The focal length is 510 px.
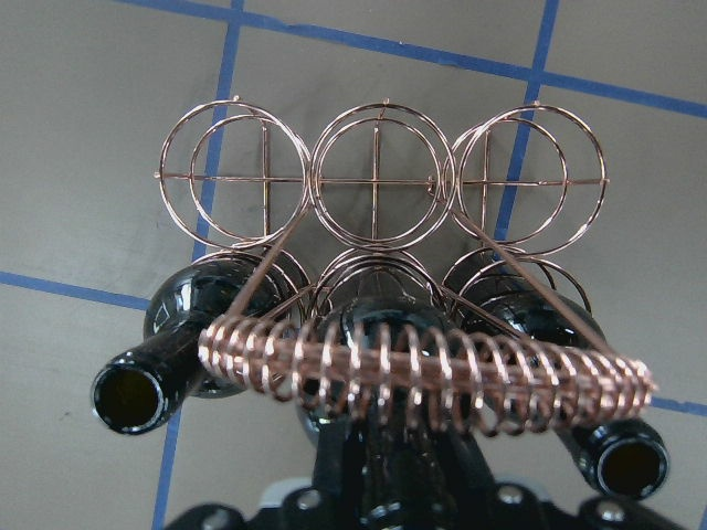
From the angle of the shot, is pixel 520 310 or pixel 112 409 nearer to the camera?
pixel 112 409

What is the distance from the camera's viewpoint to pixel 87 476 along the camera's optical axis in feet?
1.481

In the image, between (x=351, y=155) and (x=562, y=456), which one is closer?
(x=351, y=155)

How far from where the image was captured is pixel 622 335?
1.395 ft

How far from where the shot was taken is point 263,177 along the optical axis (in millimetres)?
407

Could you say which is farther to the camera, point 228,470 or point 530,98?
point 228,470

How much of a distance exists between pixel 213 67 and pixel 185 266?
160 mm

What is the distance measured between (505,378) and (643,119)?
1.248 ft

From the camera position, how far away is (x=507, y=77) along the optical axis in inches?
15.56

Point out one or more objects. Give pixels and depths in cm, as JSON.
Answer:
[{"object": "twisted handle", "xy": [431, 370], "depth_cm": 10.2}, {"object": "wine", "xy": [381, 325], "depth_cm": 17.9}]

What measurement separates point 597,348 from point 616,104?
0.246 metres

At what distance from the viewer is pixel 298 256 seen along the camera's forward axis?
41.9 cm

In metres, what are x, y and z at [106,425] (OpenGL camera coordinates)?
(-0.085, -0.055, -0.170)

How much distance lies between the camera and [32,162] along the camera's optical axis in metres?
0.411

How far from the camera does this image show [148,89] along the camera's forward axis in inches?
15.78

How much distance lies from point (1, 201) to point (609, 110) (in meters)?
0.493

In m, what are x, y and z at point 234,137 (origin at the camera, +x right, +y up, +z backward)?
(-0.099, 0.099, -0.405)

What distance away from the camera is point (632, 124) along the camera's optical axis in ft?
1.311
